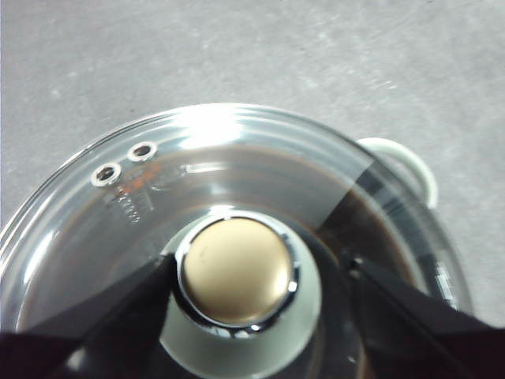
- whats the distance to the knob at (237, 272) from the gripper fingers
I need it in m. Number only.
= 0.01
